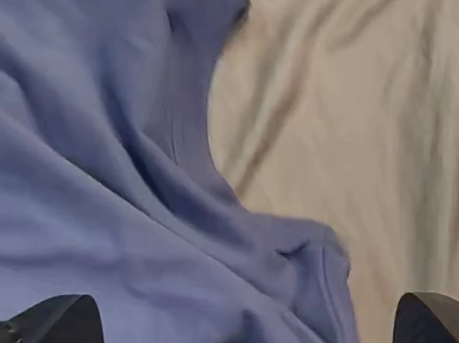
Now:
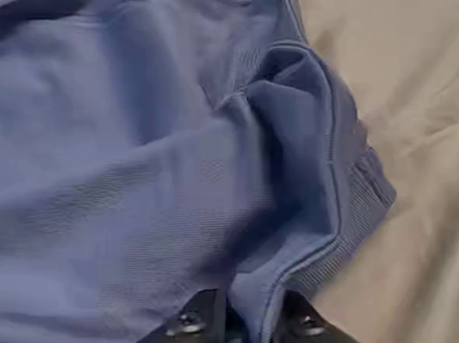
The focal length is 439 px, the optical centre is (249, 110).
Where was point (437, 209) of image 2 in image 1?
[274, 17]
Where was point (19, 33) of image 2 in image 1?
out of view
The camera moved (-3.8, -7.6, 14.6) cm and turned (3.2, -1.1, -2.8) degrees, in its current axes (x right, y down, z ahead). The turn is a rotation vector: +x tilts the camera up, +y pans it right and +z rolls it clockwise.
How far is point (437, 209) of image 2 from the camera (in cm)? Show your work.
Same point in image 1: (274, 17)
Lens distortion: too large to triangulate
Estimated depth ≈ 13.4 cm
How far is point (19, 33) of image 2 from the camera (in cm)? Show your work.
Same point in image 1: out of view, so can't triangulate
Estimated depth ≈ 20.0 cm
